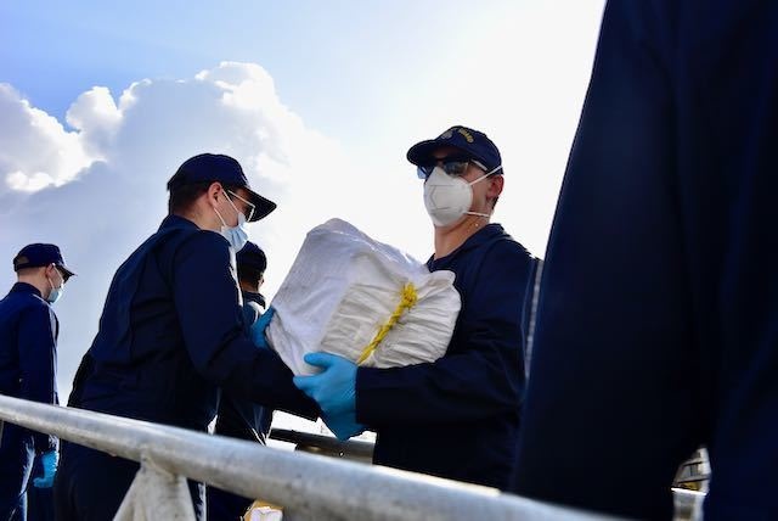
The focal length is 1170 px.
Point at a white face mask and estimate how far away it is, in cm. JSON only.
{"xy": [449, 197], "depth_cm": 304.1}
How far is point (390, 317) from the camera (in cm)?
251.9
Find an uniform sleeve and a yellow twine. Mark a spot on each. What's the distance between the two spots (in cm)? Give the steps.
Uniform sleeve: at (226, 330), depth ≈ 268.8 cm
Yellow twine: at (392, 320), depth ≈ 253.2 cm
Offset across the image ≈ 37.9 cm
Depth offset = 268.8 - 253.2 = 15.6 cm
Straight-line distance = sqrt(offset across the image^2 + depth offset^2) = sqrt(37.9^2 + 15.6^2) = 41.0 cm
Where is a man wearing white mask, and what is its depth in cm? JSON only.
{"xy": [479, 348], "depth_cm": 260.4}
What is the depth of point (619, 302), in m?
1.512
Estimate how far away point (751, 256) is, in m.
1.480
